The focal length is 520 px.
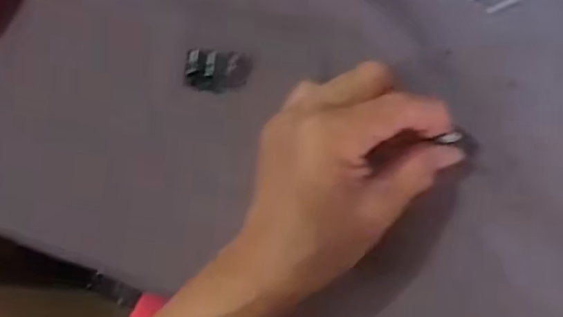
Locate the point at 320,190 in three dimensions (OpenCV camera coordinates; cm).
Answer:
(1.7, 1.4, 22.8)

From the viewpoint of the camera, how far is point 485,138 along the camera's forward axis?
0.28 m

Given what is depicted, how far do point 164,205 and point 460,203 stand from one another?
0.17m

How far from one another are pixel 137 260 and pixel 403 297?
6.21 inches

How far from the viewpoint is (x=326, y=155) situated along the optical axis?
227 millimetres

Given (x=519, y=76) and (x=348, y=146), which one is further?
(x=519, y=76)

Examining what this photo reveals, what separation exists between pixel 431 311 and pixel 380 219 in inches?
2.99

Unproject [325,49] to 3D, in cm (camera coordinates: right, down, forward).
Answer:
(2.5, -6.2, 29.4)

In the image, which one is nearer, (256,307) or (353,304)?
(256,307)

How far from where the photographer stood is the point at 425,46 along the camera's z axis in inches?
11.31

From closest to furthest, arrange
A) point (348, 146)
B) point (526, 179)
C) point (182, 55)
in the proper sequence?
point (348, 146)
point (526, 179)
point (182, 55)

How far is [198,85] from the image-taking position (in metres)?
0.31

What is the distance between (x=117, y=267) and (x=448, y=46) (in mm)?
231

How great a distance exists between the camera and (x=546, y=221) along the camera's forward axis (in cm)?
27.5

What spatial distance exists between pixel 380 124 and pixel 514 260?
112 millimetres

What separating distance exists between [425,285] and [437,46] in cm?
13.1

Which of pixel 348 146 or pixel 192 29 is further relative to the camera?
pixel 192 29

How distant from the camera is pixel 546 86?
27.5 centimetres

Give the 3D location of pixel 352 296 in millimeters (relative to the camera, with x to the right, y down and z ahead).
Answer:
(39, 76, 286)

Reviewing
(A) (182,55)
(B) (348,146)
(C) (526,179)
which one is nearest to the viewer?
(B) (348,146)

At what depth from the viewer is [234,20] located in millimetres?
305

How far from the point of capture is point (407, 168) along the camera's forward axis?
25.6cm

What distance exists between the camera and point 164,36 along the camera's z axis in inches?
12.17
